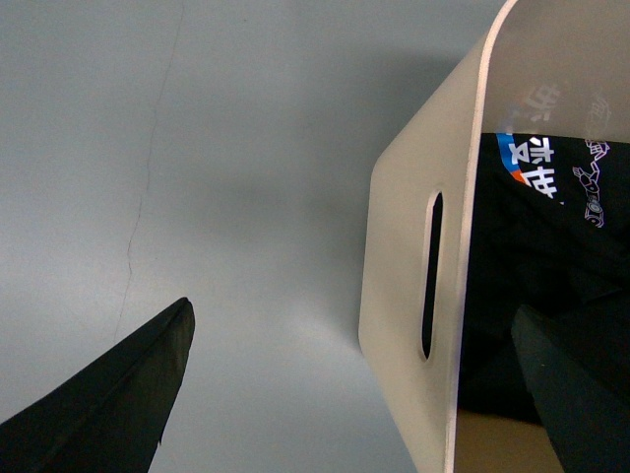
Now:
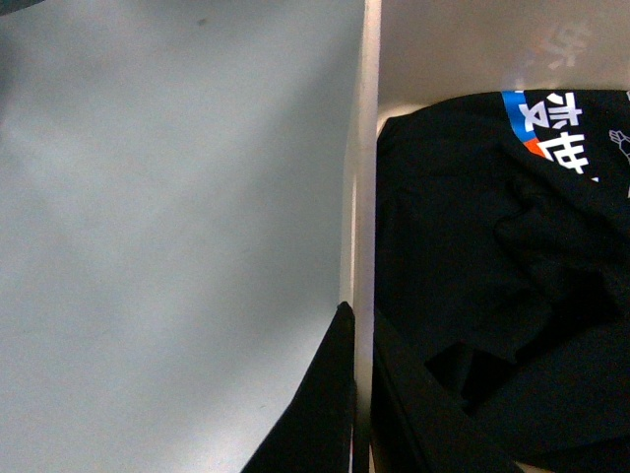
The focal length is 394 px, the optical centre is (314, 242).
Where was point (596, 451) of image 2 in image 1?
out of view
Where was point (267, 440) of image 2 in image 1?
on the gripper
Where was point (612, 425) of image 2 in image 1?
out of view
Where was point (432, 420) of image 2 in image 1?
on the gripper
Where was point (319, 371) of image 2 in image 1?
on the gripper
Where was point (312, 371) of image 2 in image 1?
on the gripper
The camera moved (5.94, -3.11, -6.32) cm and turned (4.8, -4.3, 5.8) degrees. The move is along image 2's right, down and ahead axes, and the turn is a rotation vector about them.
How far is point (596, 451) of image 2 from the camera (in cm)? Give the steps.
In image 1: out of view, so can't triangulate
Depth ≈ 22.1 cm
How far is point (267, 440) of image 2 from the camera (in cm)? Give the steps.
In image 1: it moves with the camera, so can't triangulate
Depth ≈ 5.8 cm
